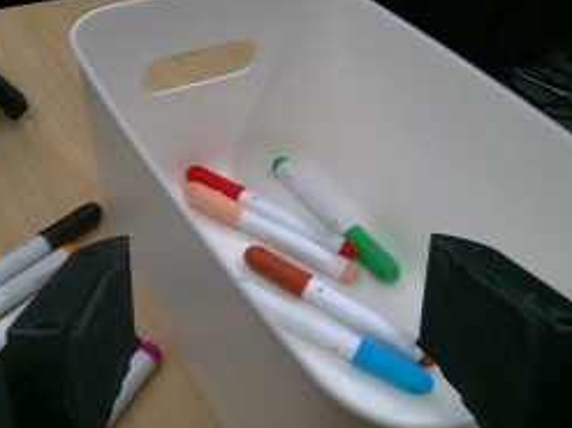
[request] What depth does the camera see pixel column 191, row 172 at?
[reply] Around 14.6 in.
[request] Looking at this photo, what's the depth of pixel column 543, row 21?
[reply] Around 70.6 in.
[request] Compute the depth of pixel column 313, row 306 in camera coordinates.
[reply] Around 12.6 in.
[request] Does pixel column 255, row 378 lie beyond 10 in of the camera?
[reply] No.
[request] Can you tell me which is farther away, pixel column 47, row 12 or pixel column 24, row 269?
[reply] Pixel column 47, row 12.
